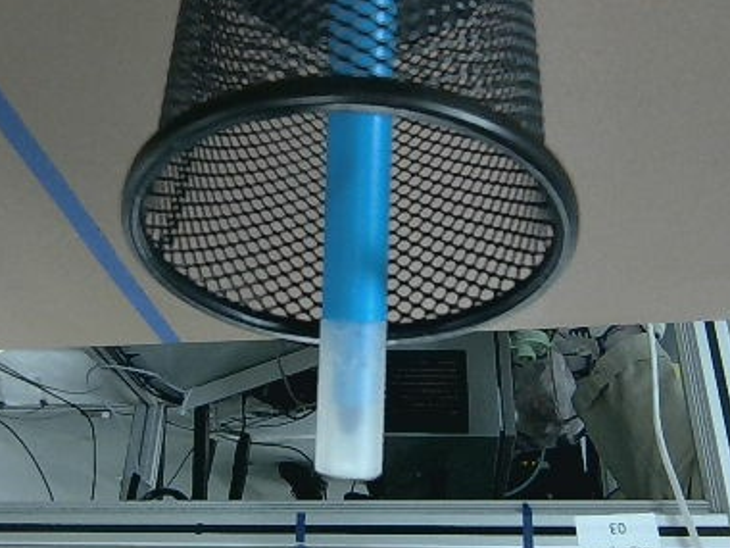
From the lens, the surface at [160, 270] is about 7.8 inches away.
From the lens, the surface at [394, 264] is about 9.1 inches away.
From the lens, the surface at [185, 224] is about 8.0 inches away.
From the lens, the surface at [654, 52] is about 10.8 inches away.
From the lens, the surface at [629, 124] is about 12.0 inches away.
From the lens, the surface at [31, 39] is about 10.6 inches away.
